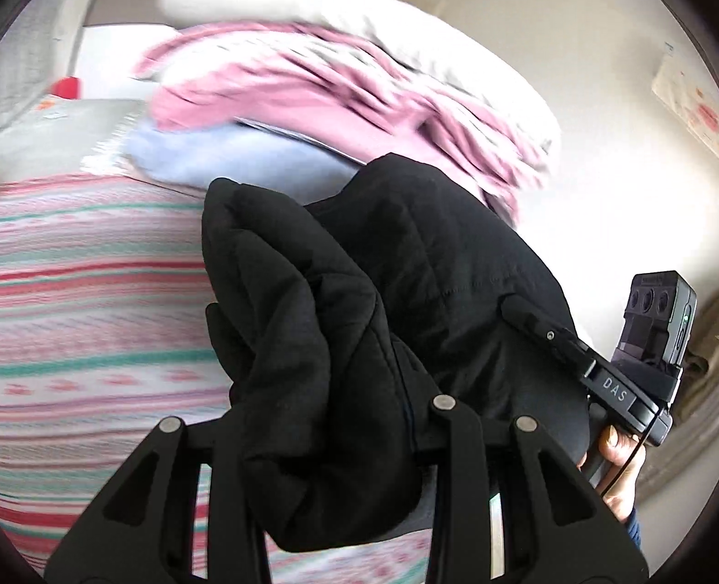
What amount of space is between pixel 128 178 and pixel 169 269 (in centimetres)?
29.0

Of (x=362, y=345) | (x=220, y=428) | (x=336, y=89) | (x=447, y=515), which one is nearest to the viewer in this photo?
(x=447, y=515)

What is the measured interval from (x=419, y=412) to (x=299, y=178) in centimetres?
44.7

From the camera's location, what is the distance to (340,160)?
44.6 cm

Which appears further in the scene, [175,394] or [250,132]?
[250,132]

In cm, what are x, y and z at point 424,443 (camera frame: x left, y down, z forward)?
(-1.9, 4.5, 7.4)

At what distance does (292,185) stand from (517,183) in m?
0.429

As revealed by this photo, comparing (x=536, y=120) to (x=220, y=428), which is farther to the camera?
(x=536, y=120)

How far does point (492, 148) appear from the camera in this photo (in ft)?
1.359

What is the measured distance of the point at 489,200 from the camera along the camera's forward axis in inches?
22.56

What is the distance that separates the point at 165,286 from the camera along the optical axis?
27.8 cm

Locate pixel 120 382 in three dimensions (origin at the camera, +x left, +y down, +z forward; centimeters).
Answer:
(22.1, 8.6, 18.2)

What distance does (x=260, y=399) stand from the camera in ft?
0.257

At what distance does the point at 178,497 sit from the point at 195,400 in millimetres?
201

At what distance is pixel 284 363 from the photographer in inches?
3.43

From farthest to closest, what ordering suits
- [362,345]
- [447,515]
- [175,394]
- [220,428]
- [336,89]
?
[336,89] > [175,394] > [362,345] > [220,428] > [447,515]

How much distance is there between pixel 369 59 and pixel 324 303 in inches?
17.01

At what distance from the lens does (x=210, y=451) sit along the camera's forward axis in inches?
2.52

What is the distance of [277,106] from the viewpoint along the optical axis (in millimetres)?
350

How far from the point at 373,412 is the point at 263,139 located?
1.496ft

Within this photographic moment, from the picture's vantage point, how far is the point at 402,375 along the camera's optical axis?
3.70 inches

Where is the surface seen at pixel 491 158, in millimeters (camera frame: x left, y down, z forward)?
(-241, -238, 427)

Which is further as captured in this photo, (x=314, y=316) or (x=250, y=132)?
(x=250, y=132)
